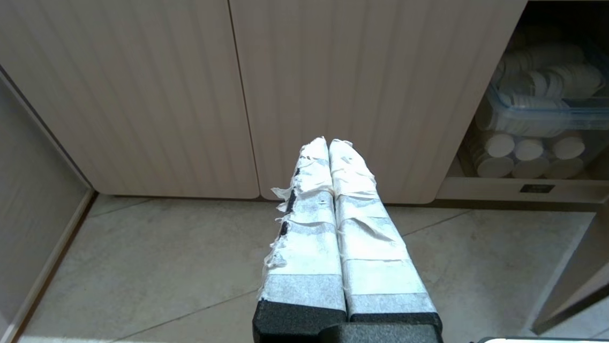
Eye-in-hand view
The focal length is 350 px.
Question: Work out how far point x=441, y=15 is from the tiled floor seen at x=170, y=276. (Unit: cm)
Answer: 73.4 centimeters

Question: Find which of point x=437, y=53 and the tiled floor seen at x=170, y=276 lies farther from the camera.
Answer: the tiled floor seen at x=170, y=276

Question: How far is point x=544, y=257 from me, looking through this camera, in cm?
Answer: 80.5 centimeters

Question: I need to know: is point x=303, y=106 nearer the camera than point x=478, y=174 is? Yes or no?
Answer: yes

